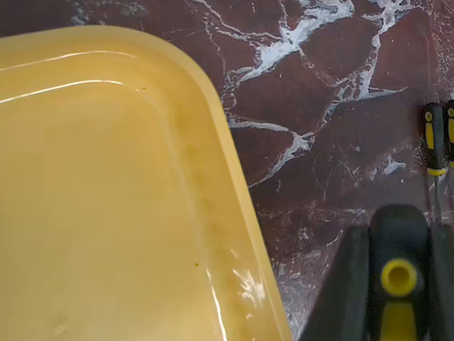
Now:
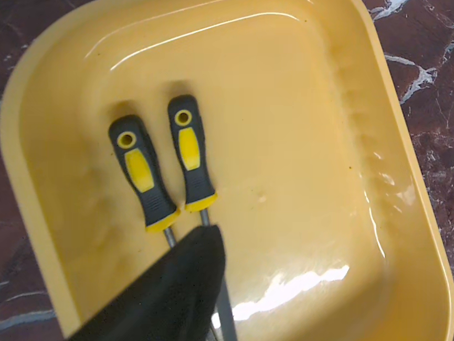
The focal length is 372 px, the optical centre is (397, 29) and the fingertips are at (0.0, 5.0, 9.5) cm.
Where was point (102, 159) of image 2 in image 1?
out of view
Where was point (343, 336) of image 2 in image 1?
out of view
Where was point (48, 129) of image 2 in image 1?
out of view
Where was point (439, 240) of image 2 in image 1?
out of view
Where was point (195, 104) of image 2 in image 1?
out of view
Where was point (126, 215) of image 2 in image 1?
out of view
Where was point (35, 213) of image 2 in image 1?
out of view
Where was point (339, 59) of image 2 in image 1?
[186, 135]
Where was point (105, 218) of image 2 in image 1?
out of view
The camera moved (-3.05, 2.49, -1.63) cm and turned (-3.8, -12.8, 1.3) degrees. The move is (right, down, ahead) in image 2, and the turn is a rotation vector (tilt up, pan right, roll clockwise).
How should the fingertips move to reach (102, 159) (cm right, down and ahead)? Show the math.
Match in image 1: out of view, so can't triangulate
Estimated depth ≈ 20.0 cm
Right of the camera ≈ -15.9 cm
Down from the camera ≈ 6.6 cm
Offset = (right, down, depth) - fingertips = (-15.9, 6.6, 20.0) - (0.0, 5.0, 9.5) = (-15.9, 1.6, 10.5) cm
If I closed now, would that point be between the fingertips? no
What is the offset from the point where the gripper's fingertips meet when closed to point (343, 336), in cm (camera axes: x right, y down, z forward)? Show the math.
Match in image 1: out of view, so can't triangulate
Estimated depth ≈ 24.7 cm
Right of the camera ≈ -3.6 cm
Down from the camera ≈ 19.1 cm
Offset = (right, down, depth) - fingertips = (-3.6, 19.1, 24.7) - (0.0, 5.0, 9.5) = (-3.6, 14.1, 15.2) cm
If I closed now, would that point be between the fingertips? no
